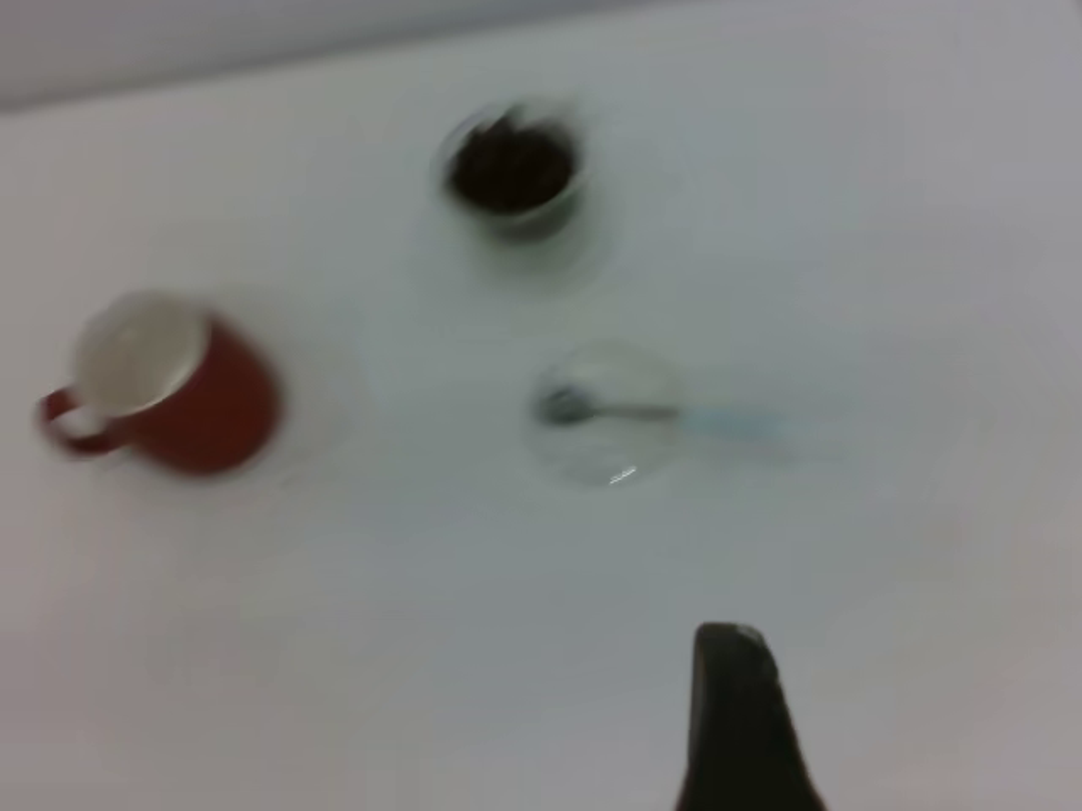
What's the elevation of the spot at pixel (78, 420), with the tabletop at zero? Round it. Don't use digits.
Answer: Four centimetres.
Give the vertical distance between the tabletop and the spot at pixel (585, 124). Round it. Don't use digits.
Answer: Zero centimetres.
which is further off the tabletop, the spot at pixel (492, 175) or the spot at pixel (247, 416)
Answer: The spot at pixel (492, 175).
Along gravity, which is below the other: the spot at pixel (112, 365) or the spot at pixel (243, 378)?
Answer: The spot at pixel (243, 378).
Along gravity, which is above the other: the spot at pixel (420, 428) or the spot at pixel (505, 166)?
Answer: The spot at pixel (505, 166).
